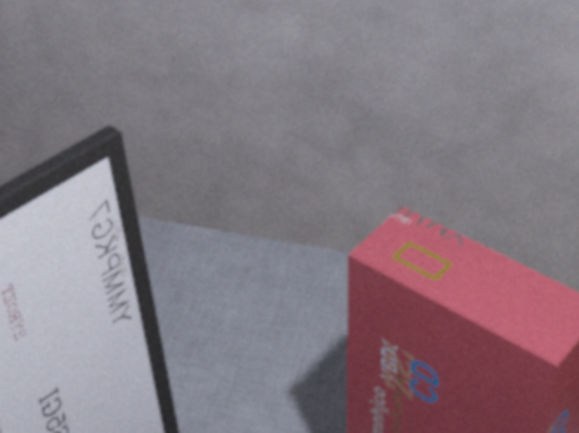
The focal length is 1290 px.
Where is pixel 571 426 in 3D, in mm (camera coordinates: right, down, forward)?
(108, 81, 507)

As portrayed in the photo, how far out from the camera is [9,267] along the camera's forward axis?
501 millimetres

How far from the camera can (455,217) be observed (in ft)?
3.349

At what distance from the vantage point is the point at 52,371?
543 mm

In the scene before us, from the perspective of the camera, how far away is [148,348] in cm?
58.2

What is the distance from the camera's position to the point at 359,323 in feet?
1.708

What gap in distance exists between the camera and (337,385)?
66.6 cm

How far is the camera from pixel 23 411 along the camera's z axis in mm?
541

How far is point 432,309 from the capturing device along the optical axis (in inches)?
19.10

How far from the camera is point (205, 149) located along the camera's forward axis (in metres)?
1.042
